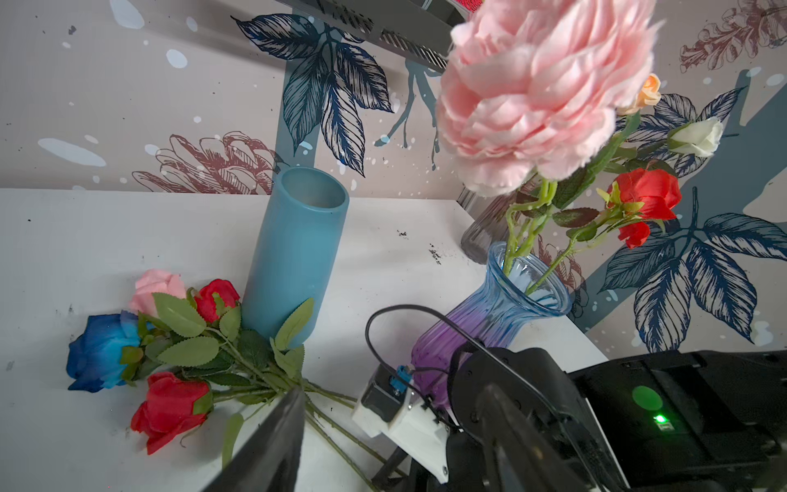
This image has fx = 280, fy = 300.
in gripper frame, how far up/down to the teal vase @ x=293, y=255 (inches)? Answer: The gripper's vertical error to the teal vase @ x=293, y=255, expressed in its own frame, is 1.9 in down.
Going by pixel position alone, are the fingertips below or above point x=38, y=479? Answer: In the photo, the fingertips are above point x=38, y=479.
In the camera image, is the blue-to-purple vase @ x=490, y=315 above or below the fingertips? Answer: In the camera image, the blue-to-purple vase @ x=490, y=315 is above the fingertips.
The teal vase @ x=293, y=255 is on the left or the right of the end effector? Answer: Compared with the jaws, the teal vase @ x=293, y=255 is off to the left.
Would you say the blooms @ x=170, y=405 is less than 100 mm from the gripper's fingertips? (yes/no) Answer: no
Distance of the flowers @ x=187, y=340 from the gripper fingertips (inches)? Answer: The flowers @ x=187, y=340 lies roughly 11.3 in from the fingertips.
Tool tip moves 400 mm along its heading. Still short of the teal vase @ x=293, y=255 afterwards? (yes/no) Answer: no
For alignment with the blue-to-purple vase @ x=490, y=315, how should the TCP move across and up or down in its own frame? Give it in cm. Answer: The sideways and vertical offset from the gripper's axis to the blue-to-purple vase @ x=490, y=315 is 11.7 cm to the right and 12.8 cm down.
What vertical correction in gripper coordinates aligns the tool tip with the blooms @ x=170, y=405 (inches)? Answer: In the gripper frame, the vertical correction needed to align with the blooms @ x=170, y=405 is 5.8 in down.
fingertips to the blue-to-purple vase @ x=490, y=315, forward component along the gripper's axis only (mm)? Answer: To be level with the blue-to-purple vase @ x=490, y=315, the gripper must still advance 187 mm.
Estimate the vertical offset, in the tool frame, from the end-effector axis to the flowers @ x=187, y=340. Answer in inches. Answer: The up/down offset of the flowers @ x=187, y=340 from the tool axis, in the gripper's frame, is 5.0 in down.
